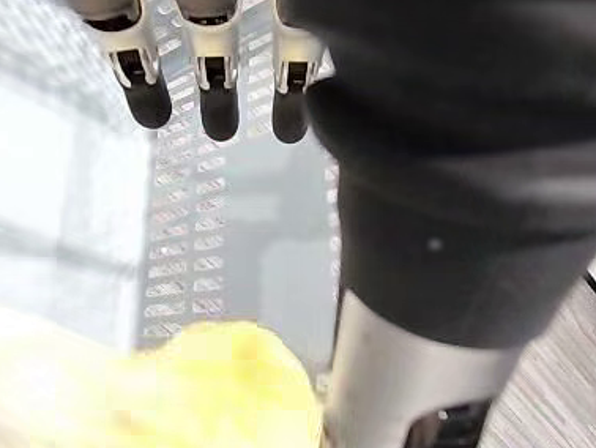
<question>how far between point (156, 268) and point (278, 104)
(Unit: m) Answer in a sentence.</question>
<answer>I'd say 0.187 metres.</answer>
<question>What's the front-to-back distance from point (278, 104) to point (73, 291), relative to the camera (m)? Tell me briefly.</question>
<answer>About 0.112 metres further away.</answer>
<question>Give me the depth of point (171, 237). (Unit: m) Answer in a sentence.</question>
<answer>It's roughly 0.325 metres from the lens.</answer>
